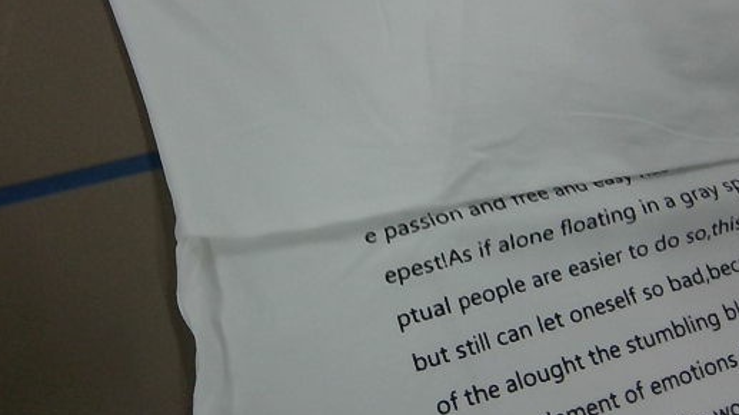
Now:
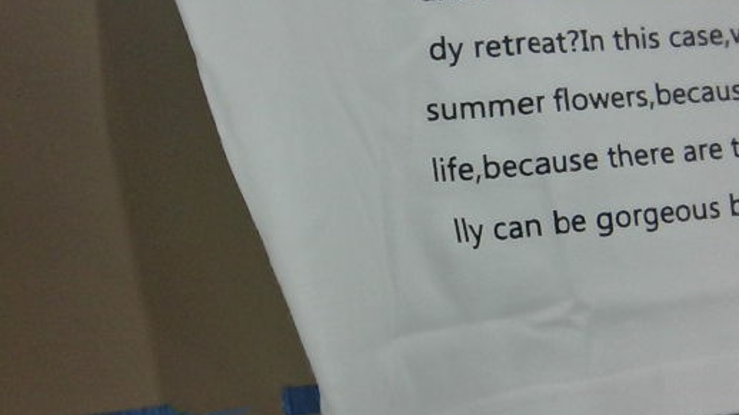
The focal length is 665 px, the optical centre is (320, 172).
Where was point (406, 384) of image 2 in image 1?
out of view
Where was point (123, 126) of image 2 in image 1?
out of view
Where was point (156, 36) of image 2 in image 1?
out of view
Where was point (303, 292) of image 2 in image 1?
out of view
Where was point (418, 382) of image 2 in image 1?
out of view
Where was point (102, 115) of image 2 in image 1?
out of view
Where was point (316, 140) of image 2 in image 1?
out of view
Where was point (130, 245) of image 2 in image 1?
out of view
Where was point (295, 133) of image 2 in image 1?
out of view
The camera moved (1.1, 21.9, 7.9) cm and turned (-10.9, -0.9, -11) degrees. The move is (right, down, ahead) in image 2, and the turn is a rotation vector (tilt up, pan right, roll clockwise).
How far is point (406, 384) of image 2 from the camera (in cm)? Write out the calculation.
In image 1: out of view, so can't triangulate
Estimated depth ~ 22.5 cm
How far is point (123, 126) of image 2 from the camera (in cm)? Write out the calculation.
In image 1: out of view, so can't triangulate
Estimated depth ~ 22.8 cm
